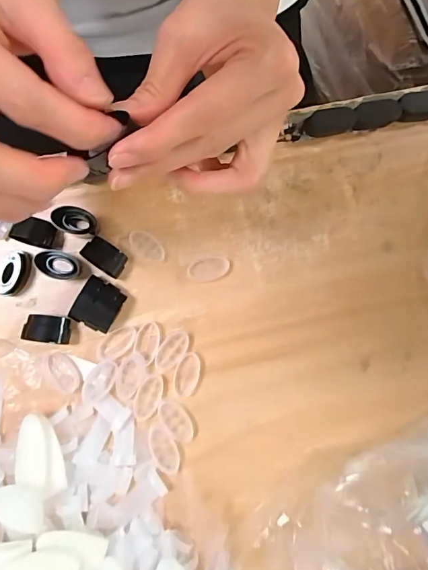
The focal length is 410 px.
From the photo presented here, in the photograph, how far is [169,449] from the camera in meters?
0.318

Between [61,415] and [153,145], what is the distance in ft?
0.736

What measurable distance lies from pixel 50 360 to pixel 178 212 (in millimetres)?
147

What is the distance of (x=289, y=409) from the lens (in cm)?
33.2

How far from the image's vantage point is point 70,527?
303 millimetres

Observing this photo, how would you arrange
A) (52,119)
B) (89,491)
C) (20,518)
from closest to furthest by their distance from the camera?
(52,119) → (20,518) → (89,491)

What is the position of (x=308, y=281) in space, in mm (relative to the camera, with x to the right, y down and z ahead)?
(72, -7, 332)

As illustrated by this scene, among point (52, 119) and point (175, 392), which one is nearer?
point (52, 119)

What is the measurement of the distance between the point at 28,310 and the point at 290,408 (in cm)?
20.9

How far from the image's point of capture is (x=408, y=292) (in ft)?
1.113

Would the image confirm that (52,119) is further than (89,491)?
No

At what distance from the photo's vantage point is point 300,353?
1.088 feet

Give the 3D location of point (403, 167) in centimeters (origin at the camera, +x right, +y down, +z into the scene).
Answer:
(15.7, -10.2, 34.2)

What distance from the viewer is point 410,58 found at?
1.826 feet

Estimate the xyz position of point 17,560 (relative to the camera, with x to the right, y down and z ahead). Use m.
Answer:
(-0.126, 0.168, 0.289)

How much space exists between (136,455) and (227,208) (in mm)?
192

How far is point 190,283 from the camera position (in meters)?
0.324

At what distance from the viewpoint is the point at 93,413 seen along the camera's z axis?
1.039ft

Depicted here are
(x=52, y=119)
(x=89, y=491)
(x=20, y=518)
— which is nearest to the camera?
(x=52, y=119)

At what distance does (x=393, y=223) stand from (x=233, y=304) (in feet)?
0.478

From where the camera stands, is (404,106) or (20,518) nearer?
(20,518)

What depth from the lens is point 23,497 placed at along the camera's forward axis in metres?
0.287

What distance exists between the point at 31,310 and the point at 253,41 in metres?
0.247
